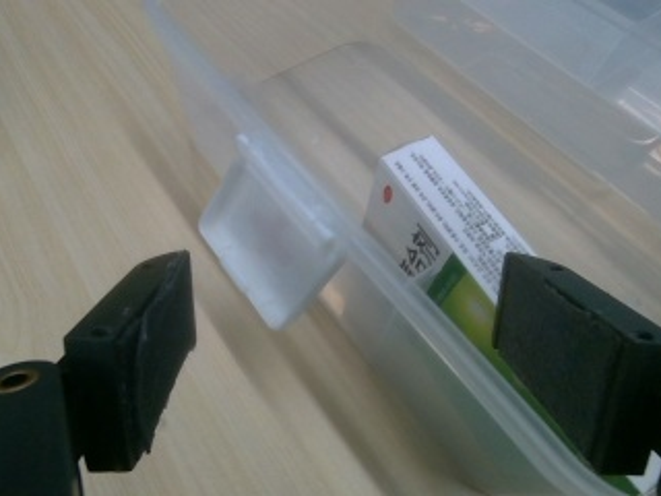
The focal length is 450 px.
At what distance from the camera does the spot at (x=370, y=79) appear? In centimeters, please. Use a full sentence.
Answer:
From the viewpoint of this photo, the spot at (x=370, y=79) is 35cm away.
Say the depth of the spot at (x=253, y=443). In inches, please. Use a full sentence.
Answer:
The z-distance from the camera to the spot at (x=253, y=443) is 9in.
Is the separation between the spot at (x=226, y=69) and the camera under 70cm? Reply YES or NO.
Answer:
YES
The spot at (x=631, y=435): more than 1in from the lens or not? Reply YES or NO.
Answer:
YES
